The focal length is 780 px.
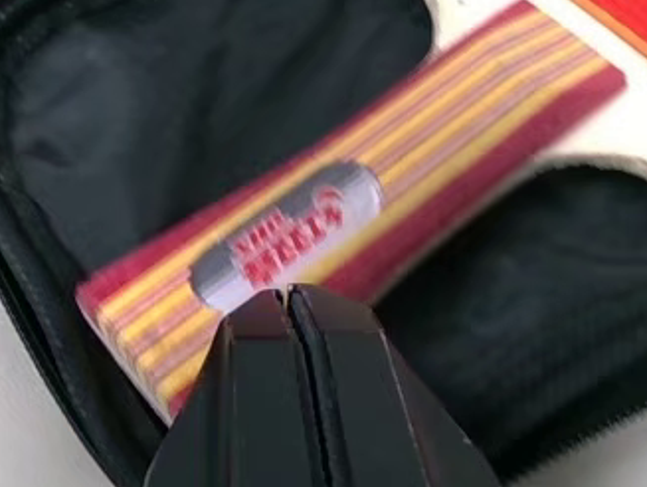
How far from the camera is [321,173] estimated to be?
12.1 cm

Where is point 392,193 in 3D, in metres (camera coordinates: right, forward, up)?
(0.010, 0.125, 0.008)

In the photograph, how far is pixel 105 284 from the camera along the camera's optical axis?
0.11 m

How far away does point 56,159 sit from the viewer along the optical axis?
0.434 ft

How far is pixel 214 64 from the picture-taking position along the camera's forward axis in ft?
0.48

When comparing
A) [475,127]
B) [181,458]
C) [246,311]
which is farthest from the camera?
[475,127]

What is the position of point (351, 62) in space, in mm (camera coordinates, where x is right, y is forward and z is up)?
(5, 155, 35)

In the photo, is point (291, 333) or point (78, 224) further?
point (78, 224)

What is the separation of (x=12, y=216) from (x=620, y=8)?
4.52 inches

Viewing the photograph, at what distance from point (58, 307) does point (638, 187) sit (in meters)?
0.10

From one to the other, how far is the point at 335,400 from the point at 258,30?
0.335ft

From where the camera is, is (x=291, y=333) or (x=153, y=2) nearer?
(x=291, y=333)

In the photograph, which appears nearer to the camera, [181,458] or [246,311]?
[181,458]

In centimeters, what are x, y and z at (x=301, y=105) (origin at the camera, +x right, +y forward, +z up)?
(-0.4, 14.9, 2.6)

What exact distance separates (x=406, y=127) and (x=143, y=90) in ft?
0.16

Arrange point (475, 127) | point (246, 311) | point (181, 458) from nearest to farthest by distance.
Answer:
point (181, 458) → point (246, 311) → point (475, 127)

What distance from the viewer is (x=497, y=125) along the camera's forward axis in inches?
5.20

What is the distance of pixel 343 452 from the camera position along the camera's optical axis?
65 mm

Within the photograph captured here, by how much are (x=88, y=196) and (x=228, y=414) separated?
0.07m

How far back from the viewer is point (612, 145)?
13.8cm

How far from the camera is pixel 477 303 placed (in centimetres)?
13.3

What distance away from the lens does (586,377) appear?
12.6 cm

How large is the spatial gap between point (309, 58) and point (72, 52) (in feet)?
0.15
